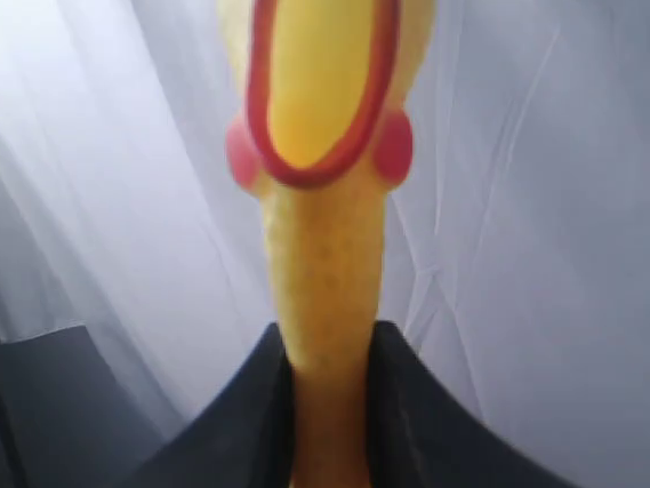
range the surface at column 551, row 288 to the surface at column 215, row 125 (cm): 41.5
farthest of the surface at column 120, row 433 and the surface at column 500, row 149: surface at column 120, row 433
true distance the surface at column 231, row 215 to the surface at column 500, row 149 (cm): 34.1
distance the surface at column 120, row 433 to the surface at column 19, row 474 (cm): 17.9
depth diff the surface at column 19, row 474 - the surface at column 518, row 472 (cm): 97.0
